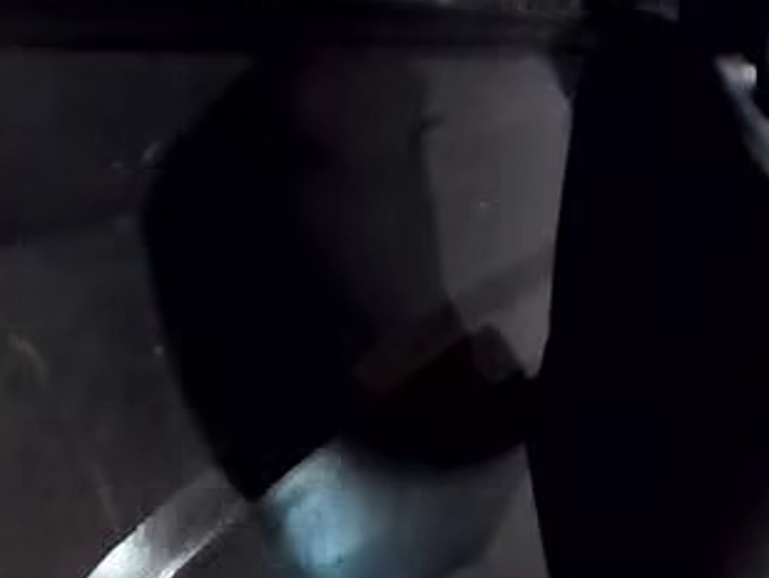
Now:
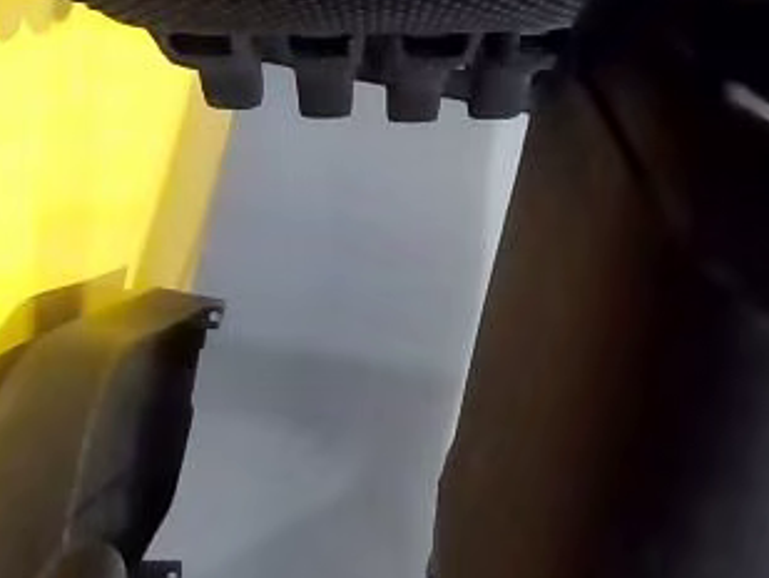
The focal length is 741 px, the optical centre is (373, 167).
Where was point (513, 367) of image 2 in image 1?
on the gripper
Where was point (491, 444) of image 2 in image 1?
on the gripper
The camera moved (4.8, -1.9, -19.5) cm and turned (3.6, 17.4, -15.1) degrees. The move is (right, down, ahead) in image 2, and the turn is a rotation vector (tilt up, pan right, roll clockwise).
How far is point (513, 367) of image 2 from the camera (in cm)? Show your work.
In image 1: it moves with the camera, so can't triangulate
Depth by eye: about 7.0 cm
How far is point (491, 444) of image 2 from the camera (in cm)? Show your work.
In image 1: it moves with the camera, so can't triangulate
Depth by eye: about 7.3 cm
